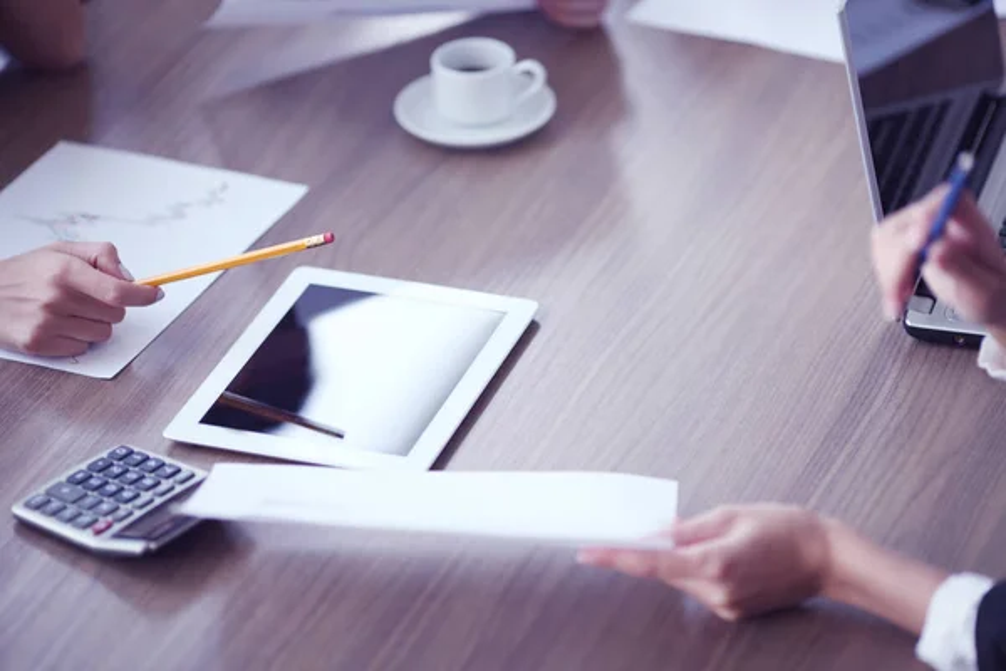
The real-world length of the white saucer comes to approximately 0.4 feet.
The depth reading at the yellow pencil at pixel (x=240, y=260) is 4.5 feet.
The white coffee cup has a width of 0.2 feet.
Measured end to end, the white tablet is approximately 0.9 feet.
